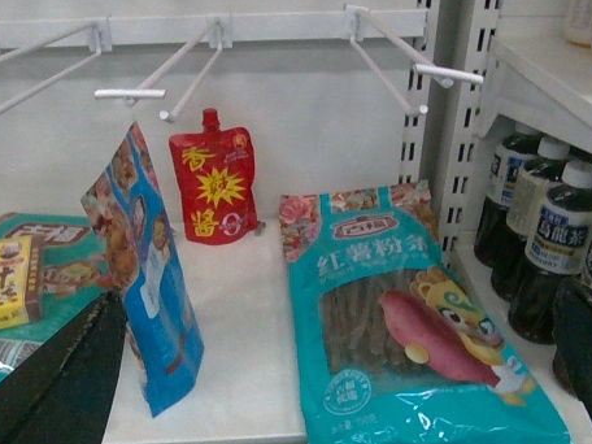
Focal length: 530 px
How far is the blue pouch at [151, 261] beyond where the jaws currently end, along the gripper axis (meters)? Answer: 0.27 meters or so.
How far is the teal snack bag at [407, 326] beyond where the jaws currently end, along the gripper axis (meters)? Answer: 0.27 meters or so.
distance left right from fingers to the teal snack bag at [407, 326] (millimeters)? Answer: Something like 100 millimeters to the right.
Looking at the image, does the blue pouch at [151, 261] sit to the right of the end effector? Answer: No.
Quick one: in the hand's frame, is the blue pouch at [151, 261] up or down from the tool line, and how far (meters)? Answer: The gripper should go 0.19 meters down.
